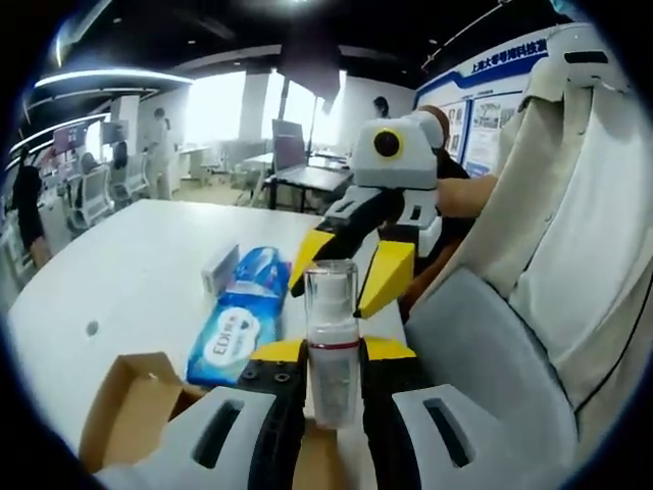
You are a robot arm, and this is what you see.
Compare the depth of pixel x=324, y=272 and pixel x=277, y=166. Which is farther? Given pixel x=324, y=272 and pixel x=277, y=166, the farther one from the lens is pixel x=277, y=166.
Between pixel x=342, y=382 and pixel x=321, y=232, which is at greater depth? Given pixel x=342, y=382 and pixel x=321, y=232, the farther one from the lens is pixel x=321, y=232.
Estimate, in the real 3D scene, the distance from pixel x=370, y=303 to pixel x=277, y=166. From pixel x=370, y=303 to pixel x=277, y=166 it is 81.5 cm.
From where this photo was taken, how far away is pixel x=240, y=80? The range from the camera to pixel x=240, y=80 is 354.0 cm.
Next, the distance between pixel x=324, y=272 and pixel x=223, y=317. Measured in 3D, the distance from pixel x=324, y=272 to pixel x=223, y=317 is 25.9 cm.
